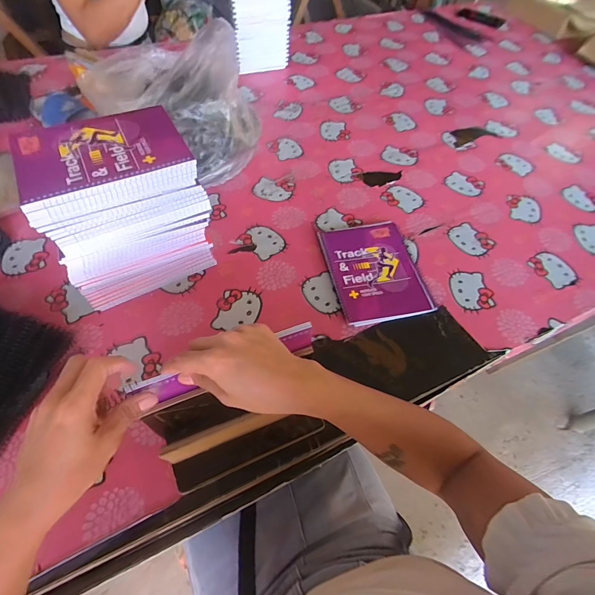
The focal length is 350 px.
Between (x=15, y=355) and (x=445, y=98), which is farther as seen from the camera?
(x=445, y=98)

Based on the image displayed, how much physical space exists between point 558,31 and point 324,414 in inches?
67.60

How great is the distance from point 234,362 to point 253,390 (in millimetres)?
30

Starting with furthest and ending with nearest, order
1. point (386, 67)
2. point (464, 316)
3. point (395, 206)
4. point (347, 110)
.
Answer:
point (386, 67)
point (347, 110)
point (395, 206)
point (464, 316)

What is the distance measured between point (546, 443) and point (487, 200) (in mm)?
1273

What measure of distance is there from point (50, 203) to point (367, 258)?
47.3 centimetres

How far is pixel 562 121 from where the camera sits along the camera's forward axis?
1.01 meters

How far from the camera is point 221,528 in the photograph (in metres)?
0.56

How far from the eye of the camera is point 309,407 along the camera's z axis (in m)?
0.32

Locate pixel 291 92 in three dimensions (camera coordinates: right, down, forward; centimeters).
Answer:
(-1.6, -56.7, 96.3)

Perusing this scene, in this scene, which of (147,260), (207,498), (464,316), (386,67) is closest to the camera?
(207,498)

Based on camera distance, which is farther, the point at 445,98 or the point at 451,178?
the point at 445,98

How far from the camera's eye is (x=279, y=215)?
27.16 inches

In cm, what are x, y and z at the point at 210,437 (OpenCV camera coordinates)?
(-10.2, 16.4, 40.9)

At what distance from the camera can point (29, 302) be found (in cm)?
55.2

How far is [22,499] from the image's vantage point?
0.26m

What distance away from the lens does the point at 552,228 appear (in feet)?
2.35

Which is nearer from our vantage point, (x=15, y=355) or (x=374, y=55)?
(x=15, y=355)

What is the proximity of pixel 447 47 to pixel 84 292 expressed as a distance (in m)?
1.31

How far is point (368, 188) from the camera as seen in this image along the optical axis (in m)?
0.75

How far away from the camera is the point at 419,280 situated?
0.62 meters

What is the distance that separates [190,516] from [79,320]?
1.087 feet

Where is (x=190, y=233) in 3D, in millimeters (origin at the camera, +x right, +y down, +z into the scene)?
(-162, -97, 526)
